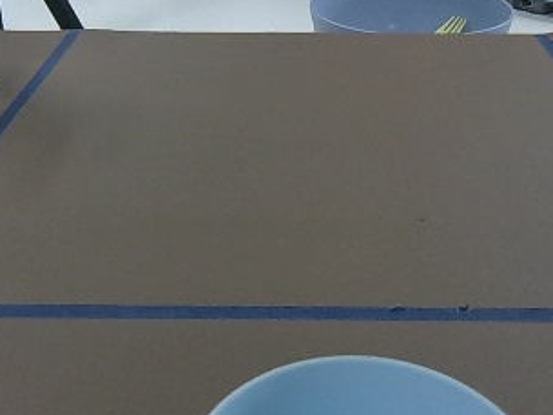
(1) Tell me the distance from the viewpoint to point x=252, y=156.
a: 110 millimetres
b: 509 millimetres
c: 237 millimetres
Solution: b
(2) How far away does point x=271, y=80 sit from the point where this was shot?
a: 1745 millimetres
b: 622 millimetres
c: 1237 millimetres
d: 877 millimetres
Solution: b
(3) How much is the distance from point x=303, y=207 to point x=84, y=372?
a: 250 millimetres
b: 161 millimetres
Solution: b
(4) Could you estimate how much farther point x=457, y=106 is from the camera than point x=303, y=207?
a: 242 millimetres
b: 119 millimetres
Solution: b
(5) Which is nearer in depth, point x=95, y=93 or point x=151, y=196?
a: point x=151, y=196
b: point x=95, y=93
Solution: a
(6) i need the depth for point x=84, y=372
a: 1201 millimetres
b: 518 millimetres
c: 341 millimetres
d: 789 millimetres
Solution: c
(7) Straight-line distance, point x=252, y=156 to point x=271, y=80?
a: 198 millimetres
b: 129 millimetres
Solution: b
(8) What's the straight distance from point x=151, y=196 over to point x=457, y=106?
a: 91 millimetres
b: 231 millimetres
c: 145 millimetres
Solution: b
